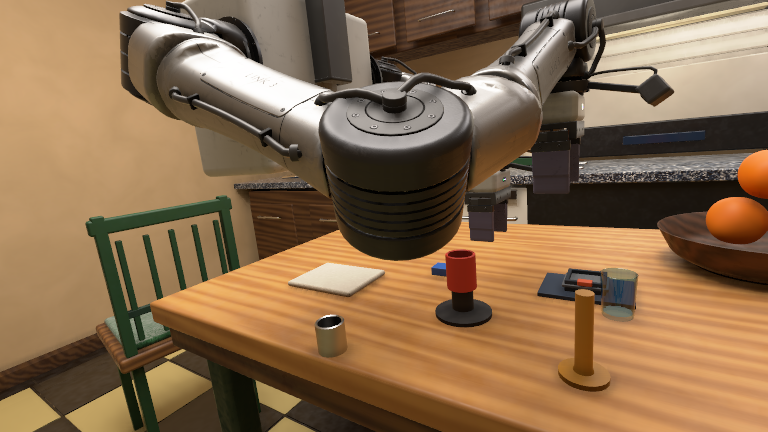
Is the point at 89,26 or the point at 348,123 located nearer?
the point at 348,123

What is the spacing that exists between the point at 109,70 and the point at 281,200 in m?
1.429

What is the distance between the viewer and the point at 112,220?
1.173 metres

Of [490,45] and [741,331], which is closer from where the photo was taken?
[741,331]

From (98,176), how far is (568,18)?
9.566ft

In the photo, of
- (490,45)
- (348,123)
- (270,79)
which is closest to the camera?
(348,123)

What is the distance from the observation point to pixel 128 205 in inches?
101.17

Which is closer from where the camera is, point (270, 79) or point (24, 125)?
point (270, 79)

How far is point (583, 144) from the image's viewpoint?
220.2 centimetres

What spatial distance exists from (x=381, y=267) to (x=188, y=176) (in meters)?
2.456

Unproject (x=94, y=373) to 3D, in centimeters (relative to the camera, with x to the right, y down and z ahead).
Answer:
(-166.6, 90.6, 208.8)

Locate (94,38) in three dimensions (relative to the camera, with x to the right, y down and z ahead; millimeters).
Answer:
(-1896, -1163, 2377)

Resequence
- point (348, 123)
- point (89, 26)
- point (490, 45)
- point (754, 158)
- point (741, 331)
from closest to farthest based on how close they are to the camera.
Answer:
point (348, 123), point (741, 331), point (754, 158), point (89, 26), point (490, 45)

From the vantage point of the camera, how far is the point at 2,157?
6.692ft

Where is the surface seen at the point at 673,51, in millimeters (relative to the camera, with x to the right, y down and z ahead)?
(1924, -1093, 2411)

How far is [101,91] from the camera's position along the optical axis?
241.7 centimetres

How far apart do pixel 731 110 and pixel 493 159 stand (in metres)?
2.816

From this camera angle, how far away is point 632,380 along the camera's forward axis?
1.699ft

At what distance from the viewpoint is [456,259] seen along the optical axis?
70.8 cm

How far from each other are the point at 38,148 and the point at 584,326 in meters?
2.922

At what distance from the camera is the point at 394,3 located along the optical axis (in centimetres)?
276.2

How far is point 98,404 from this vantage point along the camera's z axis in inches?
71.18

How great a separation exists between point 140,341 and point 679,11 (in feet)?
8.616
